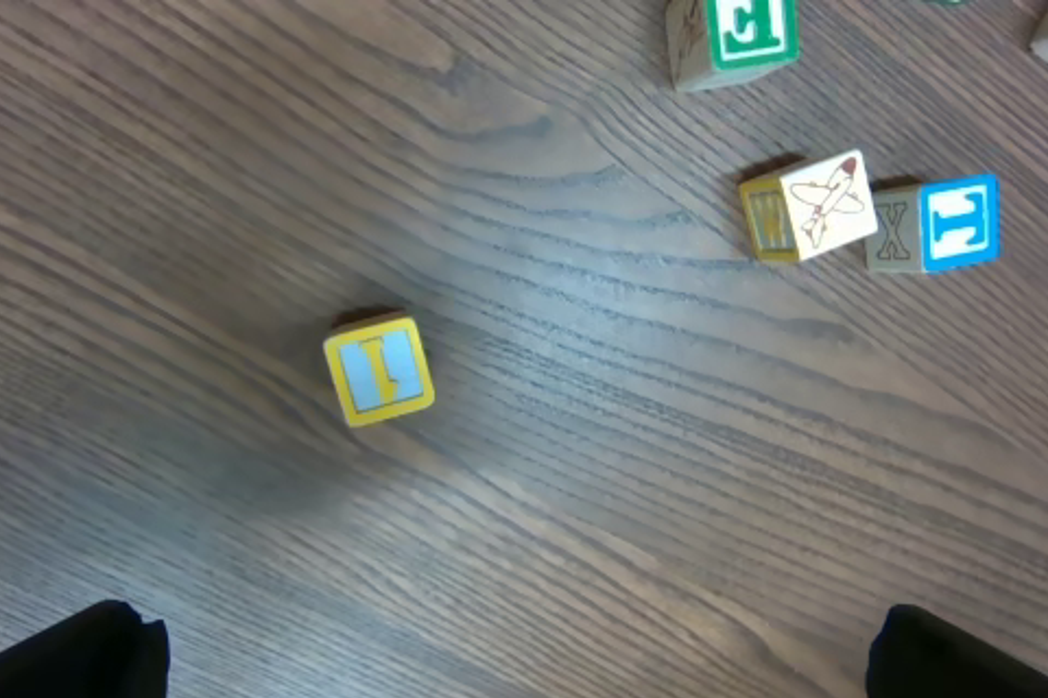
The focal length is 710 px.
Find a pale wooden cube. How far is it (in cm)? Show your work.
Pixel: (734, 35)
Endpoints: (669, 45), (798, 45)
Size in pixels = 798 - 669 = 129 px
True size ≈ 4.1 cm
Depth = focal length * true size / size in pixels = 710 * 4.1 / 129 = 22.6 cm
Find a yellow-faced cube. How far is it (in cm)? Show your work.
Pixel: (374, 352)
Endpoints: (366, 322), (393, 416)
Size in pixels = sqrt((393 - 366)^2 + (416 - 322)^2) = 98 px
True size ≈ 3.1 cm
Depth = focal length * true size / size in pixels = 710 * 3.1 / 98 = 22.5 cm
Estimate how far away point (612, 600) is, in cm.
28.7
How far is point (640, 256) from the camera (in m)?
0.262
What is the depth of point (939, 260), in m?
0.248
